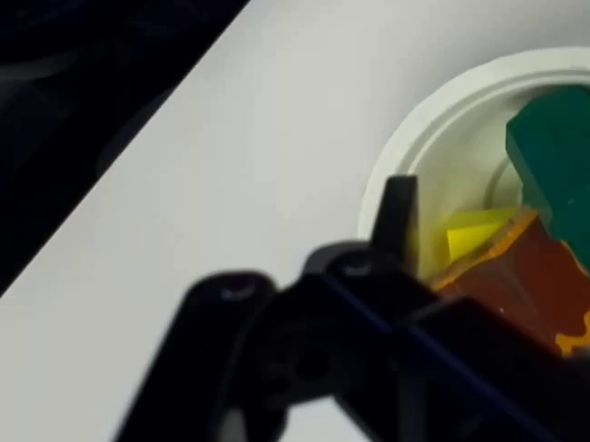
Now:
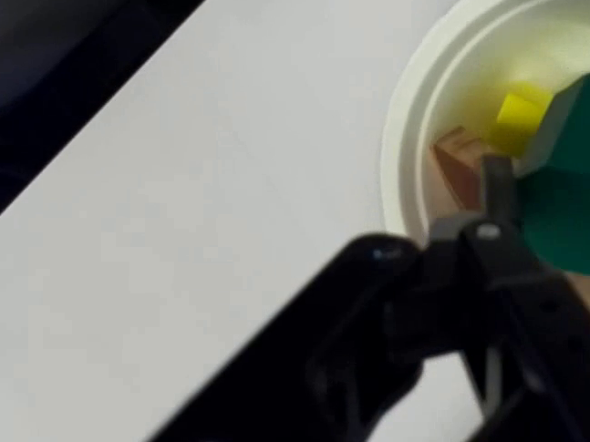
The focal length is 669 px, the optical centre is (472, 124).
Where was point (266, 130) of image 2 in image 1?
[223, 248]
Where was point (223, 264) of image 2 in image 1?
hidden
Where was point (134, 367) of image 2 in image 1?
out of view
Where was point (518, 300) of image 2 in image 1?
on the gripper
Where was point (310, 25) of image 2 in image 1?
[255, 140]
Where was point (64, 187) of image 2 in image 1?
[2, 336]
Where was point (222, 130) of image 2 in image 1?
[175, 254]
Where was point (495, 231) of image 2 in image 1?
on the gripper
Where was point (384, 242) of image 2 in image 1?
on the gripper
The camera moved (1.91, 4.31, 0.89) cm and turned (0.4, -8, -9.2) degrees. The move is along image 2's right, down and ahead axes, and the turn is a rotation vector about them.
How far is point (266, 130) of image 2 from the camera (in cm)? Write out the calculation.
Match in image 1: (223, 248)
Lens distortion: small
Corrected for the turn = (223, 248) rotated by (-0.4, 8, 9.2) degrees = (308, 215)
Shift in y = 215 - 130 = 85 px
Pixels from centre = 215 - 124 = 91 px
Depth = (focal length * move down - pixels from centre * move ahead) / shift = (669 * 4.31 - 91 * 0.89) / 85 = (2883.39 - 80.99) / 85 = 2802.4 / 85 = 33.0 cm
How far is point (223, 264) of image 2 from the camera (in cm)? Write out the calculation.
Match in image 1: hidden, so can't triangulate
Depth by eye ≈ 35.5 cm
